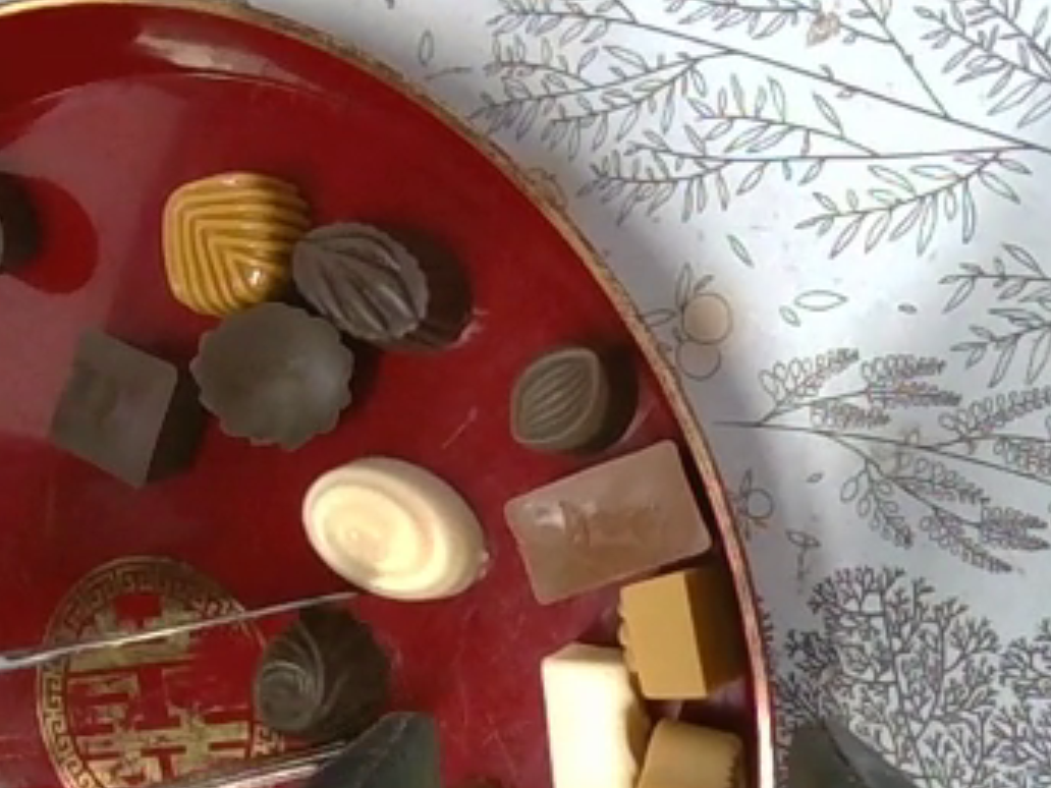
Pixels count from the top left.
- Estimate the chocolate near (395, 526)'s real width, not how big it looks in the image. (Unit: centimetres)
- 2.7 cm
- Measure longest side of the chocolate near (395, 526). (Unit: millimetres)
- 39 mm
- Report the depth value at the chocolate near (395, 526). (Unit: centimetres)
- 26.2 cm
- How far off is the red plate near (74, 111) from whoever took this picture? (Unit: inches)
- 11.5 in
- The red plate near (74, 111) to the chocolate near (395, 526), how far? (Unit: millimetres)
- 124 mm
